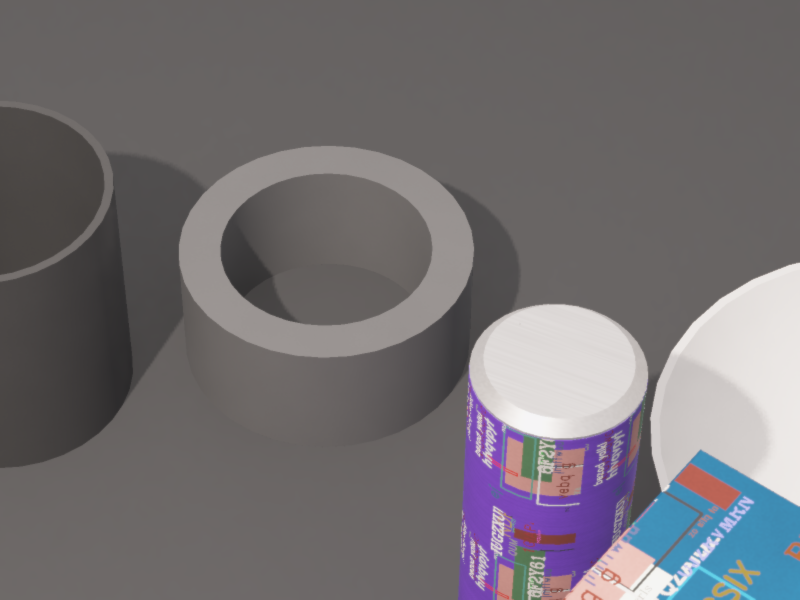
The surface at (102, 296) is how far from the camera?
32.6 inches
The surface at (55, 566) is how far from the camera?
32.6 inches
The surface at (185, 595) is how far from the camera?
32.3 inches
The surface at (55, 408) is how far from the camera?
33.2 inches
The surface at (667, 95) is how far from the camera?
39.2 inches
The surface at (476, 38) is how far from the camera?
40.1 inches
